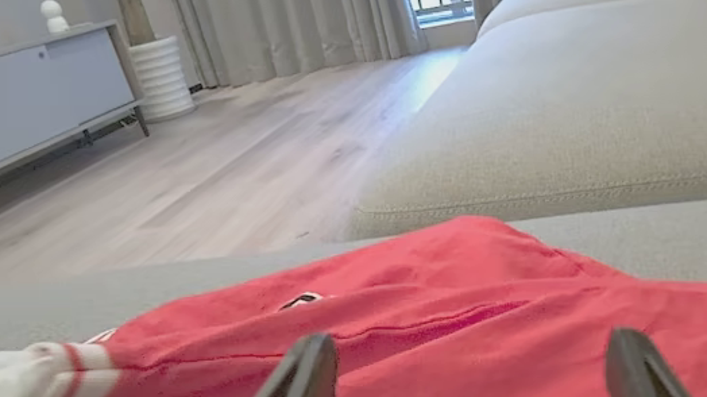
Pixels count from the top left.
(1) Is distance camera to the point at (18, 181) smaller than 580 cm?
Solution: yes
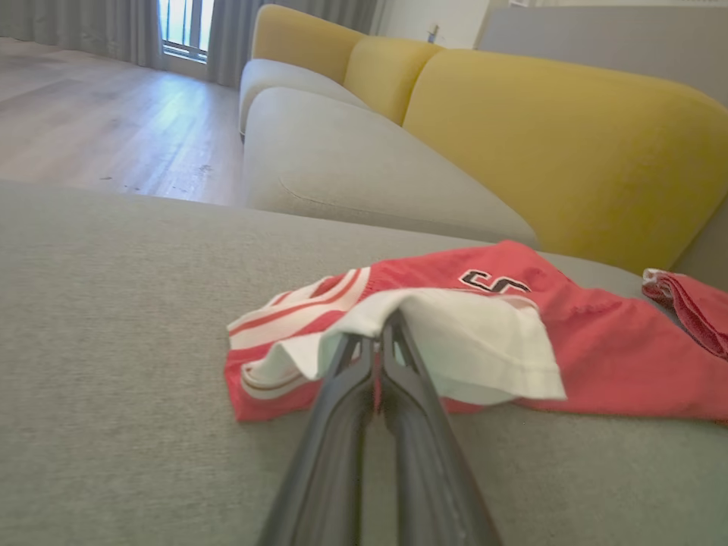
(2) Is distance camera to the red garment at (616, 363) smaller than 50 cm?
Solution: yes
